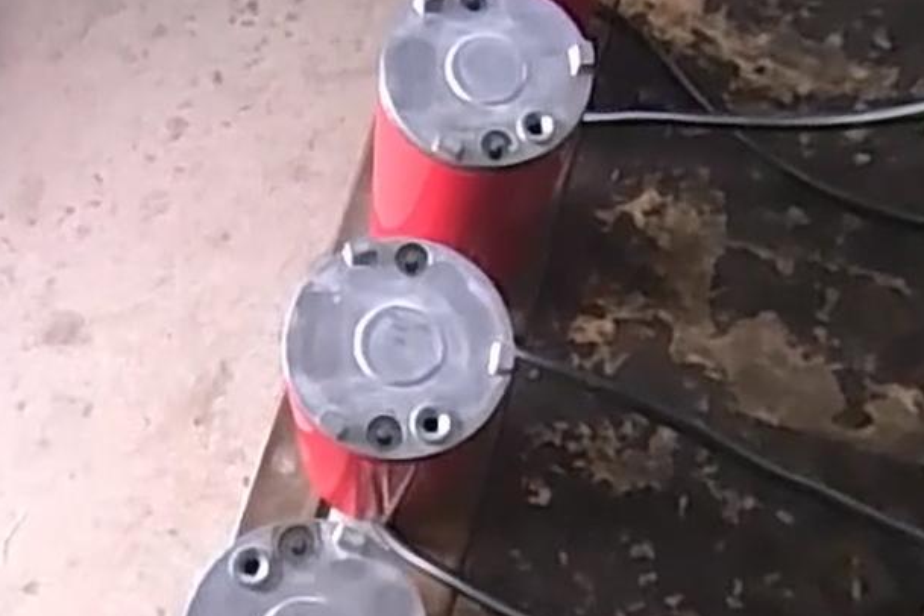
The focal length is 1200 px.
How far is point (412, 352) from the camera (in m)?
0.394
